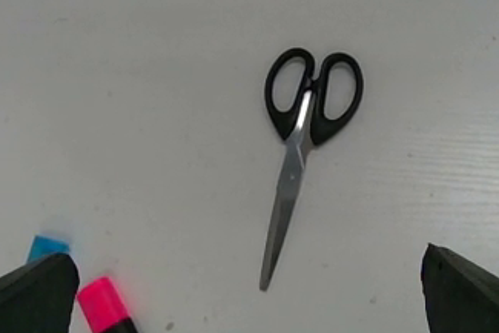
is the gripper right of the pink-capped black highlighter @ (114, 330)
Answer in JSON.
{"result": true}

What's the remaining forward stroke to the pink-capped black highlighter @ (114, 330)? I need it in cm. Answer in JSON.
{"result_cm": 9.2}

